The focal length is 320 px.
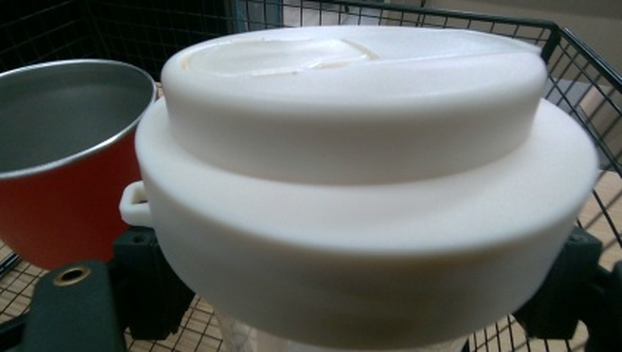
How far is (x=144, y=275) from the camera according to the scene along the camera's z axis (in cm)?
7.0

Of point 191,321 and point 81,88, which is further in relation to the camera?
point 191,321

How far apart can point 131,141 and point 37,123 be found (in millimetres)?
81

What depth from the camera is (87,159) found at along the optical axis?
0.103m

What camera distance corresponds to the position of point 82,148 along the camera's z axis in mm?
173

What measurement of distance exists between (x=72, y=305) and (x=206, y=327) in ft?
0.558

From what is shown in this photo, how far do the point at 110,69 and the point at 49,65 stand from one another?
2.6 cm

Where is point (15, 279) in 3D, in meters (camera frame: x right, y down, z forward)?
(-0.207, 0.072, 0.223)

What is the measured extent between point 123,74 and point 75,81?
0.025 meters

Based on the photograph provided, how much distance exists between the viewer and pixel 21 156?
6.00 inches

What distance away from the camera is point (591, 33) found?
114.3cm

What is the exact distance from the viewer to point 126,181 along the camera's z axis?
0.394ft

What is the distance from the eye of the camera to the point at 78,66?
15.6cm

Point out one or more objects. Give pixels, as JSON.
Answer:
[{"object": "white-lidded cup", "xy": [367, 182]}]

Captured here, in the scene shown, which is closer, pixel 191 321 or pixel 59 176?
pixel 59 176

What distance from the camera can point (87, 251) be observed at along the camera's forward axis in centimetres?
12.9

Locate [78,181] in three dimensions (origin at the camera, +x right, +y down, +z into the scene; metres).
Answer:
(-0.077, 0.001, 0.105)
